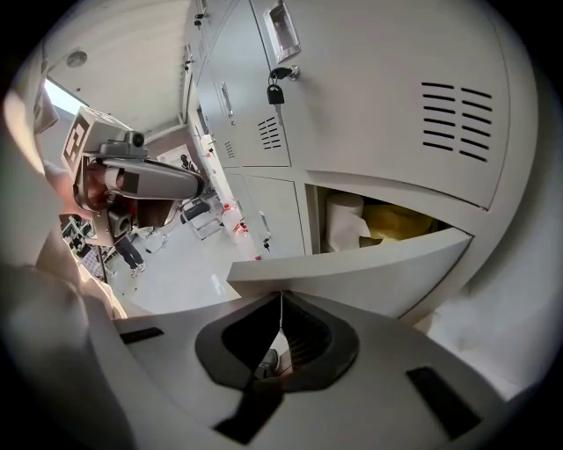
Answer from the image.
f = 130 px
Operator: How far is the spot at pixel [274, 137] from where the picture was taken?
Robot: 0.24 meters
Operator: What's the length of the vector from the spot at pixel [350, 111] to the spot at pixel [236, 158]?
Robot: 0.44 meters
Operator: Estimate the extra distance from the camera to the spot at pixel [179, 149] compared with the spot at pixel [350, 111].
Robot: 2.81 meters
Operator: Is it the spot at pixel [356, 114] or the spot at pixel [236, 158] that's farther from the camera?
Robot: The spot at pixel [236, 158]
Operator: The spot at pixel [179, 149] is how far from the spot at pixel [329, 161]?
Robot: 4.54 meters
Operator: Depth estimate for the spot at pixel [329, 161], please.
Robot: 0.17 meters
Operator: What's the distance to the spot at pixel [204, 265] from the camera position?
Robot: 1.77 meters
